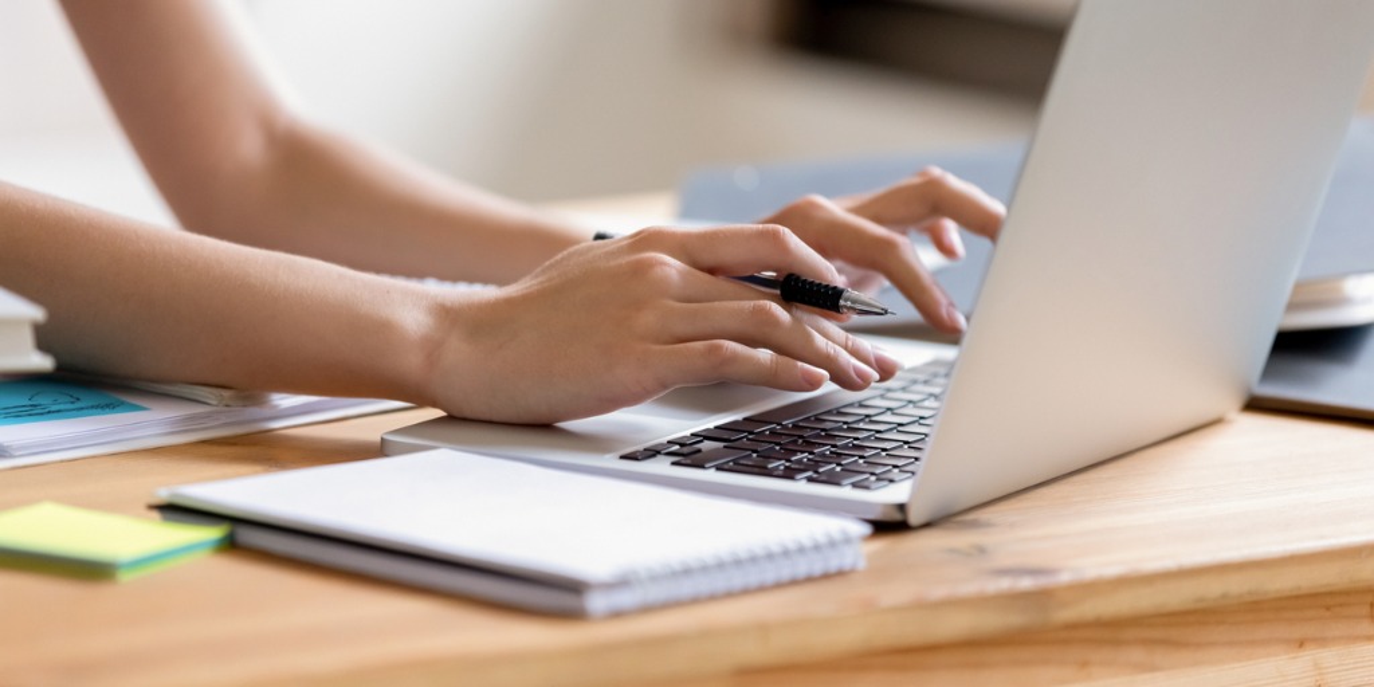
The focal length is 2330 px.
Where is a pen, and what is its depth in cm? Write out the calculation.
Location: (804, 291)
Edges: (592, 236), (892, 313)
Apparent size = √((892 - 592)² + (313 - 236)²) = 310 px
Actual size ≈ 10.8 cm
Distance from the camera = focal length · actual size / apparent size = 2330 · 10.8 / 310 = 81.2 cm
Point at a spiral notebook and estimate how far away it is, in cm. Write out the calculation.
Location: (521, 532)
Edges: (159, 494), (862, 560)
Apparent size = √((862 - 159)² + (560 - 494)²) = 706 px
Actual size ≈ 20.2 cm
Distance from the camera = focal length · actual size / apparent size = 2330 · 20.2 / 706 = 66.7 cm
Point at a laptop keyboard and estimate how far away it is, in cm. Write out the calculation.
Location: (823, 435)
Edges: (620, 456), (938, 409)
Apparent size = √((938 - 620)² + (456 - 409)²) = 321 px
Actual size ≈ 10.9 cm
Distance from the camera = focal length · actual size / apparent size = 2330 · 10.9 / 321 = 79.1 cm
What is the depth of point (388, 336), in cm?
82.1
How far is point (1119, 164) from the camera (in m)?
0.722
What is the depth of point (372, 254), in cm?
110.4
